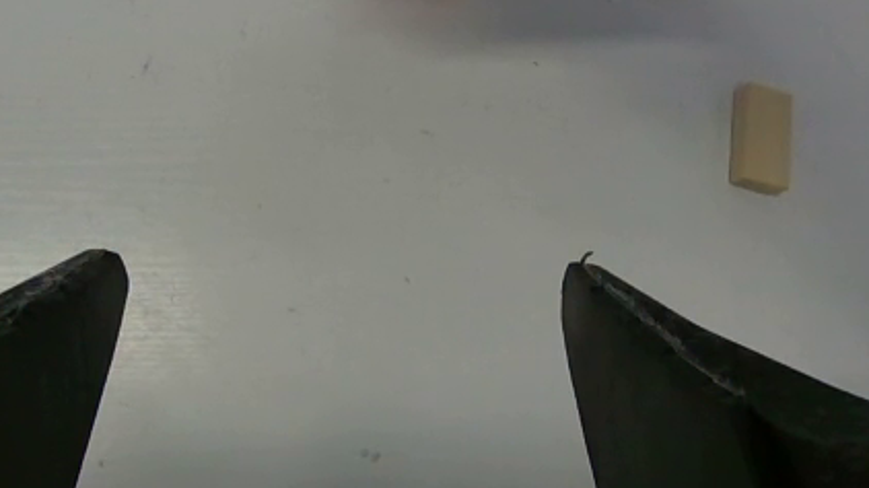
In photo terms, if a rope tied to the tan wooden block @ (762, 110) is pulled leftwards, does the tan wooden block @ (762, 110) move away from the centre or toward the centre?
toward the centre

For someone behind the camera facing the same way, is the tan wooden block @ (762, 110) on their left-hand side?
no

